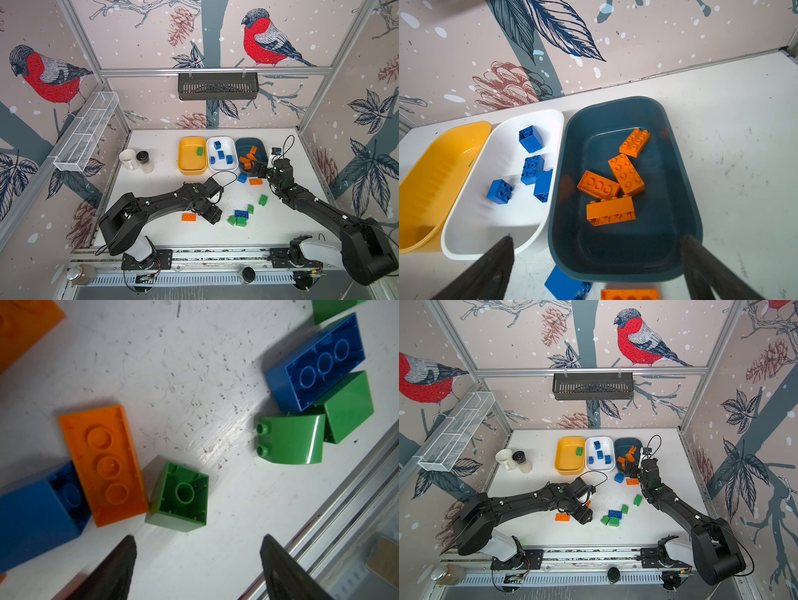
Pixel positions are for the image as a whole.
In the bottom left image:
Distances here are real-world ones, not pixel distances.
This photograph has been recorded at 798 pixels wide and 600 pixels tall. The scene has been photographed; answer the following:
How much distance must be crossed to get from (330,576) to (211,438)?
0.695 feet

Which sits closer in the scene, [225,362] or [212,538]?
[225,362]

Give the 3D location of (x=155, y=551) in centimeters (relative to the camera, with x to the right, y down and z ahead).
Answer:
(-3.4, 7.4, 13.2)

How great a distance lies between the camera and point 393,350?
0.518 feet

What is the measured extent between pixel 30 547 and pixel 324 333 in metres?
0.20

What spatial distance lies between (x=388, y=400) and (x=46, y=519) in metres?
0.29

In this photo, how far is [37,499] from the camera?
2.93 inches

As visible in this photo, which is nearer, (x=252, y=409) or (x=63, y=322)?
(x=63, y=322)

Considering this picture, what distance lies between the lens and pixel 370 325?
0.474 ft

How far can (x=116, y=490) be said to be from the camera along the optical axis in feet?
0.34

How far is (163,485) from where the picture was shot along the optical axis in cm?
10.2

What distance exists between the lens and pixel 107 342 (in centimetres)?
9.5

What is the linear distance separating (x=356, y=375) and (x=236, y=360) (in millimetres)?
80

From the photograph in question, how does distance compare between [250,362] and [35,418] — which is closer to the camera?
[35,418]

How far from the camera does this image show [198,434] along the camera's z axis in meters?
0.12

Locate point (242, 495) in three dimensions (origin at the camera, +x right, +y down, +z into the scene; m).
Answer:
(0.037, 0.036, 0.144)

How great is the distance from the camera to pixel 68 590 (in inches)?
4.72
